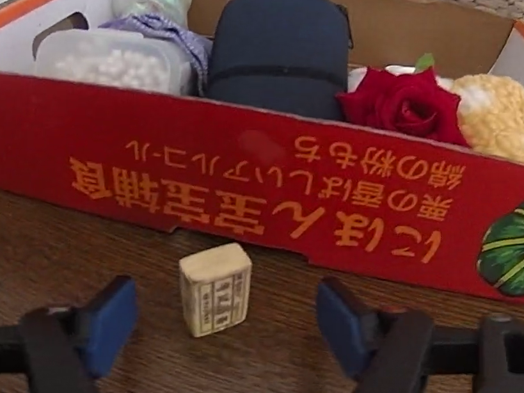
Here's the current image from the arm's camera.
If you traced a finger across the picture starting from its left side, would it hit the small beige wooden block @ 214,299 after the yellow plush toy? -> No
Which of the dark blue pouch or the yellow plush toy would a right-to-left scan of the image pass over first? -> The yellow plush toy
